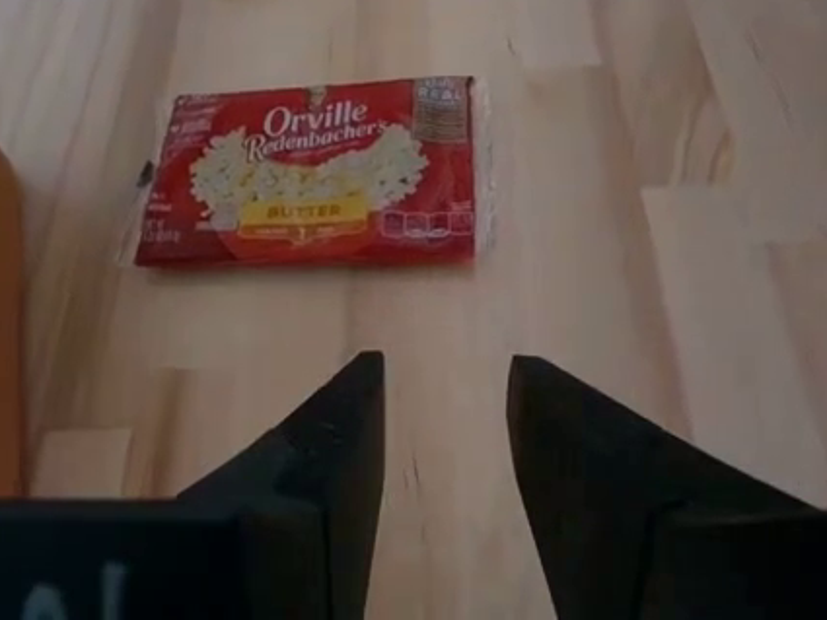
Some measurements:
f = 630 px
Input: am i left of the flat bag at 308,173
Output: no
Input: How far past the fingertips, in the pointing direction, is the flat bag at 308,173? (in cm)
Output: 20.1 cm
